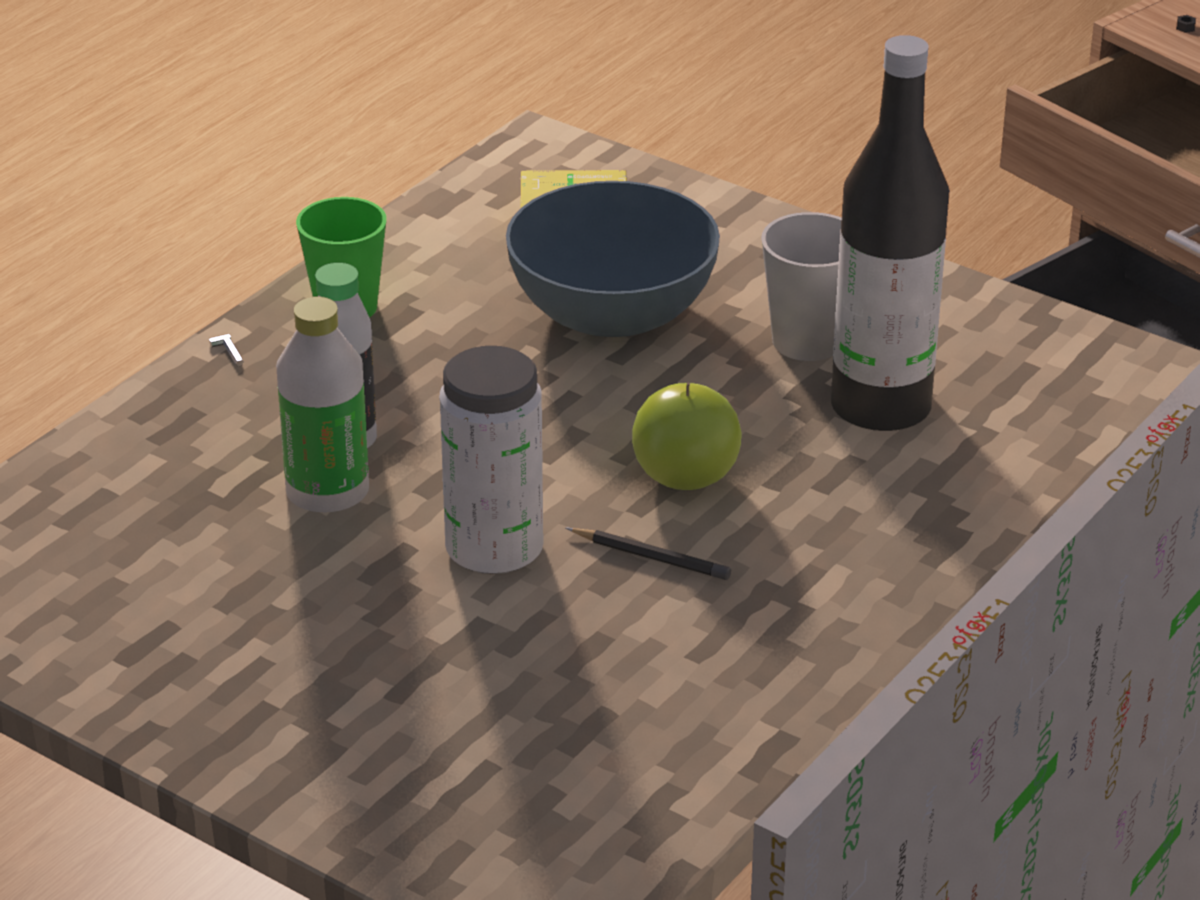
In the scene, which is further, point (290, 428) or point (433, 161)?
point (433, 161)

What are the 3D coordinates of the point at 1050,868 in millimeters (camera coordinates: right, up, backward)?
(291, -270, -1886)

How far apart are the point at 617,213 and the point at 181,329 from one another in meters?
1.357

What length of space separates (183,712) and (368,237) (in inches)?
18.71

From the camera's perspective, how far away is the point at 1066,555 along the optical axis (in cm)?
169.9

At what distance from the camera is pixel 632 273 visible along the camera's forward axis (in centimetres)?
232.7

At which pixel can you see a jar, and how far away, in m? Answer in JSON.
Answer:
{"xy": [492, 459], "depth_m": 1.961}

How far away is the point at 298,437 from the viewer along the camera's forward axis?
2.050 meters

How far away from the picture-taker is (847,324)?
2.129 metres

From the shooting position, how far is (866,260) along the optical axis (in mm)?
2086

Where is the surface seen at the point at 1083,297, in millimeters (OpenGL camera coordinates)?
(531, 168, -3208)

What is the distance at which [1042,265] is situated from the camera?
3.125 metres

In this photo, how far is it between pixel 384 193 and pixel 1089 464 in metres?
1.860

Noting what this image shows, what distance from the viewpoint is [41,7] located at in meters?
4.268

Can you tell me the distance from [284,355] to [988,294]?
602 millimetres

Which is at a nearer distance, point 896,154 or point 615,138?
point 896,154

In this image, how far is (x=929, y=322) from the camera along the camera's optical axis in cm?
212.3

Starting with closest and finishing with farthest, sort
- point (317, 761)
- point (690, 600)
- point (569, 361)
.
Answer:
point (317, 761) < point (690, 600) < point (569, 361)

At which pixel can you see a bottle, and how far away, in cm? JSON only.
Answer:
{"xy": [322, 412], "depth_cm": 203.3}
